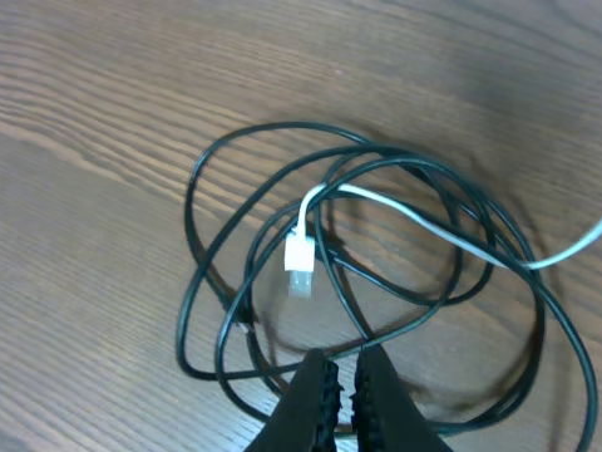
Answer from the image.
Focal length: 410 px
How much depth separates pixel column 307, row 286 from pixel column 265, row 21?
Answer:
Along the viewing axis, pixel column 265, row 21 lies beyond pixel column 307, row 286 by 2.1 inches.
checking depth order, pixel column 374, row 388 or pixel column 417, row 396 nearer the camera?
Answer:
Between pixel column 374, row 388 and pixel column 417, row 396, the lens is nearest to pixel column 374, row 388.
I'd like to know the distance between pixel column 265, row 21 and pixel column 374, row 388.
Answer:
Straight-line distance, pixel column 265, row 21 to pixel column 374, row 388: 12.6 inches.
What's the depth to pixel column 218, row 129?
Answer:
The distance between the lens and pixel column 218, row 129 is 12.3 inches.
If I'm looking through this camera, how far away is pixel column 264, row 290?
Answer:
The camera is separated from pixel column 264, row 290 by 11.0 inches.
